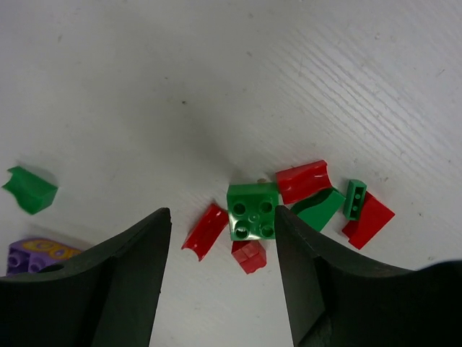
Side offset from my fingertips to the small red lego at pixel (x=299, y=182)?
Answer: In the left-right direction, the small red lego at pixel (x=299, y=182) is displaced from the claw by 4.6 cm right.
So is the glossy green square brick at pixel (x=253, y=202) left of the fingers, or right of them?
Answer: Compared with the jaws, the glossy green square brick at pixel (x=253, y=202) is off to the right.
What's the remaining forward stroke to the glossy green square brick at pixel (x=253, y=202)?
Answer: Only counting the approach direction, the glossy green square brick at pixel (x=253, y=202) is forward of the fingertip plane by 1.6 cm.
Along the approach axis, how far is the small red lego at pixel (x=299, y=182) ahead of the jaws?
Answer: The along-axis distance from the fingertips to the small red lego at pixel (x=299, y=182) works out to 2.7 cm.
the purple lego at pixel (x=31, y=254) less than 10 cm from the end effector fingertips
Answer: no
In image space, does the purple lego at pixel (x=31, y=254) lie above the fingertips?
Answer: No.
